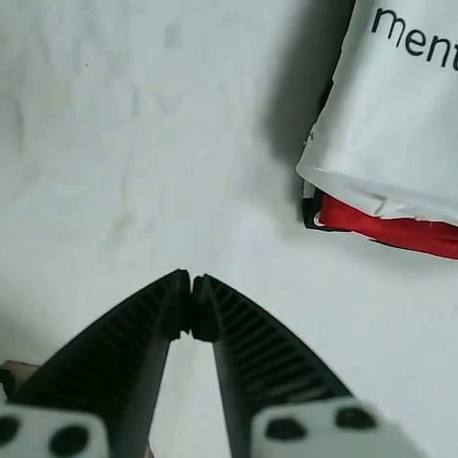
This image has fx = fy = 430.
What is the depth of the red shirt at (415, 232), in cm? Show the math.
True size ~ 1.8 cm
Edges: (411, 250), (418, 221)
Size in pixels = sqrt((418 - 411)**2 + (250 - 221)**2) = 30 px
Distance = focal length * true size / size in pixels = 430 * 1.8 / 30 = 25.8 cm
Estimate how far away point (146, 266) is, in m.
0.249
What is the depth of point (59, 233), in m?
0.238
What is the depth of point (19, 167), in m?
0.230
